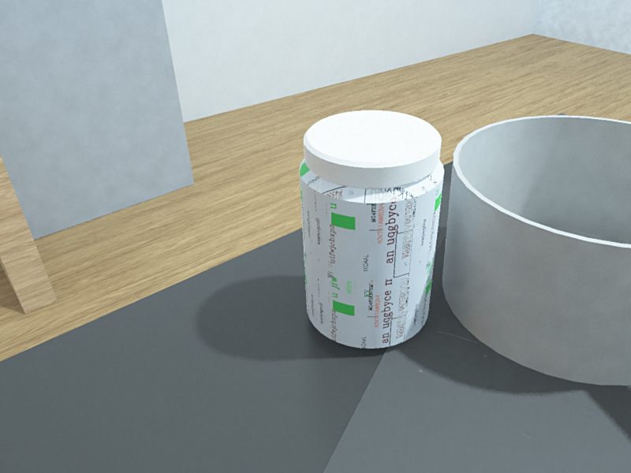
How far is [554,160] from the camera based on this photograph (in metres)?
0.404

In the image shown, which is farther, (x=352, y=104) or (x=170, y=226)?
(x=352, y=104)

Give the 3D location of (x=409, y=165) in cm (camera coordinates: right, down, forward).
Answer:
(4.6, -3.5, 26.4)

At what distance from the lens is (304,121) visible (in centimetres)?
274.7

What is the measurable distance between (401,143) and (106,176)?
187.4cm

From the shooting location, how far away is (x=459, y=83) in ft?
10.381

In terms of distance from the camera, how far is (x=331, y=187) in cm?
27.6

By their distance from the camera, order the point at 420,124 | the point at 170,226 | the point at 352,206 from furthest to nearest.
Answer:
the point at 170,226
the point at 420,124
the point at 352,206

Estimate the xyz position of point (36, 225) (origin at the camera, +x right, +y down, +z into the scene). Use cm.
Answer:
(-97.6, -4.0, 187.8)

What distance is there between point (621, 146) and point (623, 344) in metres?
0.165

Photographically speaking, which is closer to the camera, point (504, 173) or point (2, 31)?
point (504, 173)

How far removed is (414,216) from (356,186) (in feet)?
0.118

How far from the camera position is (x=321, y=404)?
11.78 inches

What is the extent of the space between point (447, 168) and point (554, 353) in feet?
0.887

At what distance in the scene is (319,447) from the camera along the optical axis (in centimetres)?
27.7

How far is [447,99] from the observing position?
9.675ft

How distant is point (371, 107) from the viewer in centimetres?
288.6
